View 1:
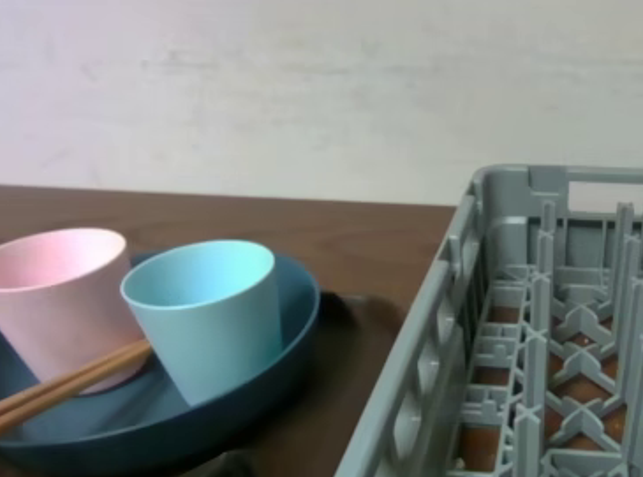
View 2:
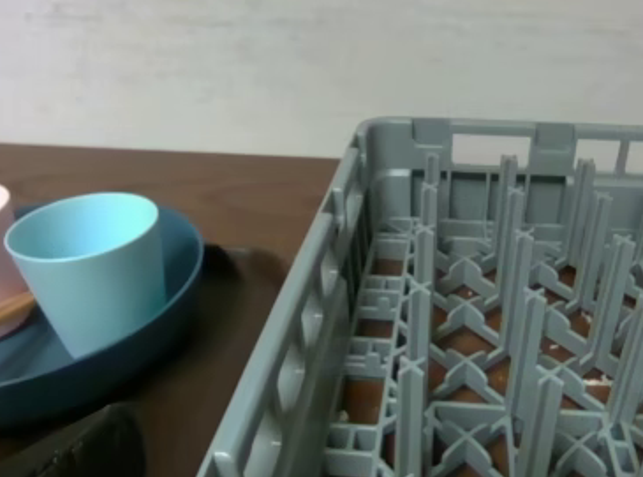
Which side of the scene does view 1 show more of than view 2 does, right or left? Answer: Left
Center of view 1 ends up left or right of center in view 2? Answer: Left
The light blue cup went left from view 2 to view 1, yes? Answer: No
